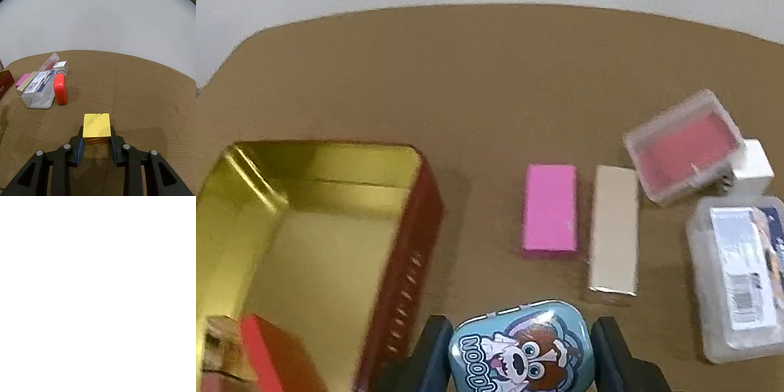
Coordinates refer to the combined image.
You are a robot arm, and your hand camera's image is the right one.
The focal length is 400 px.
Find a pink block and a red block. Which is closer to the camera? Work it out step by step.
Pink block: pixel (550, 208), depth ≈ 24.4 cm
Red block: pixel (280, 369), depth ≈ 18.8 cm
Comparison: 18.8 < 24.4
Closer to the camera: red block
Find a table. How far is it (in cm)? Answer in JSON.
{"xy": [499, 88], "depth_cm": 31.5}
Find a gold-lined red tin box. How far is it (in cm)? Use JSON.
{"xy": [290, 199], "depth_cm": 26.8}
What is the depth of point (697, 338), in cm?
20.6
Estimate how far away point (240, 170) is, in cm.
25.8
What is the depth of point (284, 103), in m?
0.33
